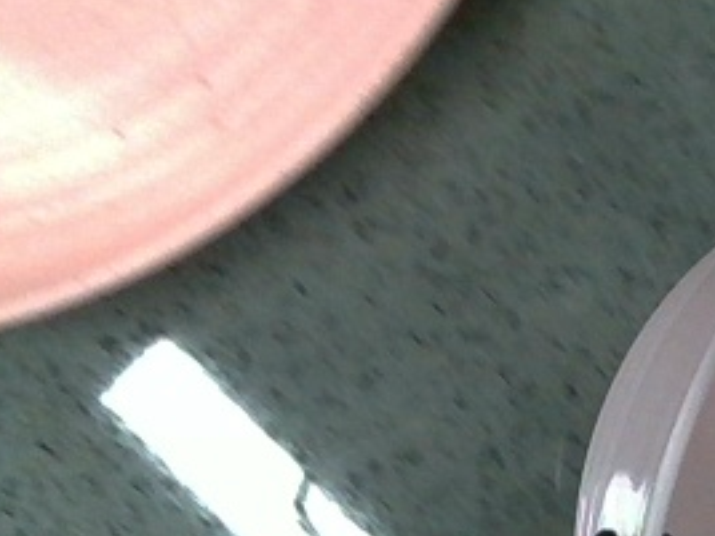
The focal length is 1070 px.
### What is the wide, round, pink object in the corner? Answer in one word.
Plate

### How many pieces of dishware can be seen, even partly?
Two pieces

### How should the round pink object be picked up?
Grip it gently by its rim and keep it level as you lift.

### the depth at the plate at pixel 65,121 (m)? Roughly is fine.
Roughly 0.19 meters

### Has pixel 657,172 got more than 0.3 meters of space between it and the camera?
No

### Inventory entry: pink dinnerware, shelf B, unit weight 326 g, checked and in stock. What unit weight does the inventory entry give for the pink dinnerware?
The entry gives a unit weight of 326 g.

